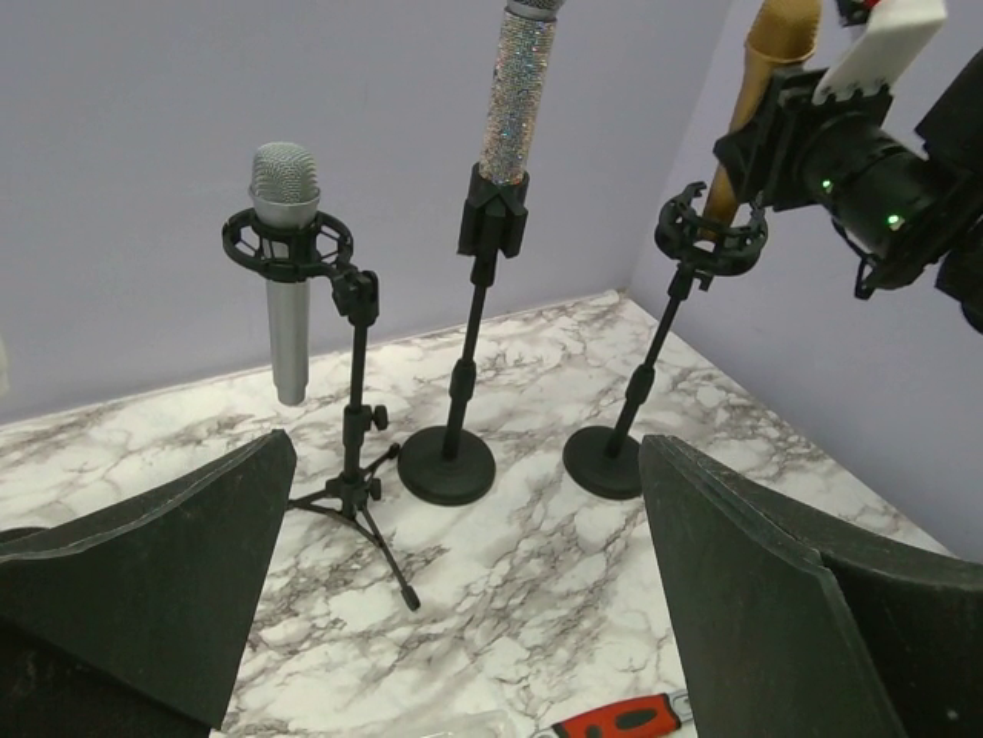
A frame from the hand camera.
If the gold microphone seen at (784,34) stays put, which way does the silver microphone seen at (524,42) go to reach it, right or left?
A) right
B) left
A
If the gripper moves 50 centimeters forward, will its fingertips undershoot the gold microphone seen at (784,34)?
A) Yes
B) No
B
